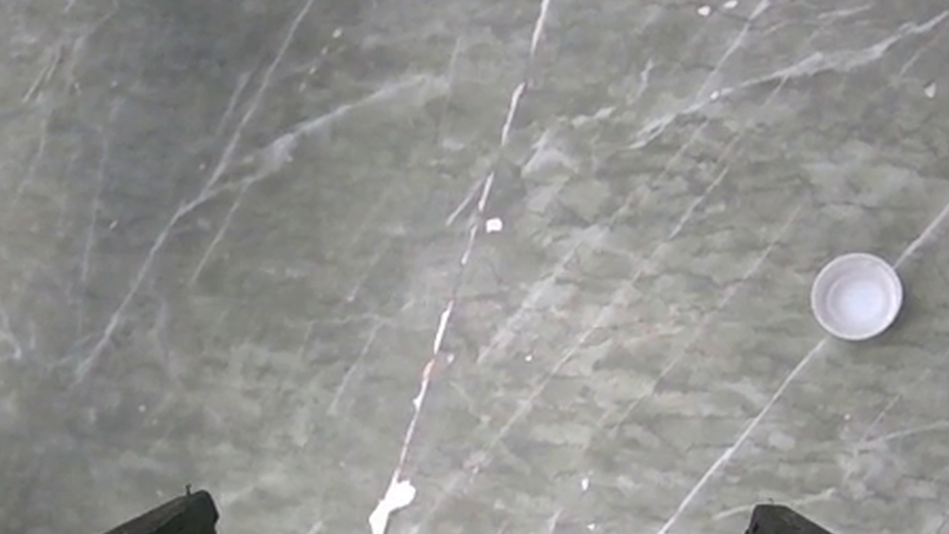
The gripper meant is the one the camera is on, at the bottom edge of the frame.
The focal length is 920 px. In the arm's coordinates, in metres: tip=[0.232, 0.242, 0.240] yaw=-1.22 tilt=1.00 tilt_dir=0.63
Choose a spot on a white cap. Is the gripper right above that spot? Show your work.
White cap: at (859, 292)
Going straight down, the gripper lands at: (731, 491)
Gap right in the image ≈ 0.049 m
Gap up in the image ≈ 0.074 m
Image right, in the arm's axes = (cos(yaw), sin(yaw)) = (cos(-1.22), sin(-1.22)) = (0.344, -0.939)
Image up, in the arm's axes = (-sin(yaw), cos(yaw)) = (0.939, 0.344)
Move = gap right · image right + gap up · image up = 0.049 · (0.344, -0.939) + 0.074 · (0.939, 0.344) = (0.086, -0.021) m
Goal = tip + move = (0.232, 0.242) + (0.086, -0.021) = (0.318, 0.221) m
Length of the move = √(0.086² + (-0.021)²) = 0.089 m
Lined up (within 0.02 m)? 0.089 ≥ 0.02, so no
